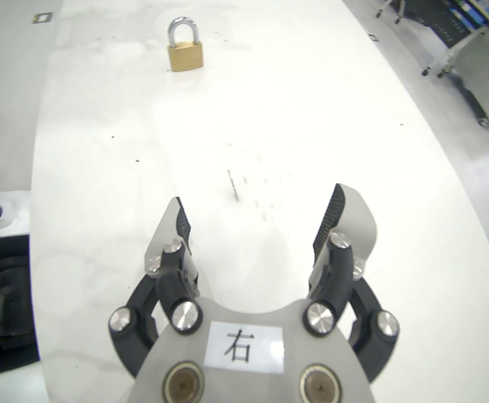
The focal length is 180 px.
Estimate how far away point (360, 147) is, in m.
0.250
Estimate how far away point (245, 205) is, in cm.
19.8
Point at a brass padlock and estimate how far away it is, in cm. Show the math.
Location: (185, 55)
Edge pixels: (168, 46), (198, 40)
Size in pixels = sqrt((198 - 168)**2 + (46 - 40)**2) = 31 px
Real size ~ 4.1 cm
Depth = focal length * real size / size in pixels = 180 * 4.1 / 31 = 23.8 cm
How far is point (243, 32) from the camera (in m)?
0.300
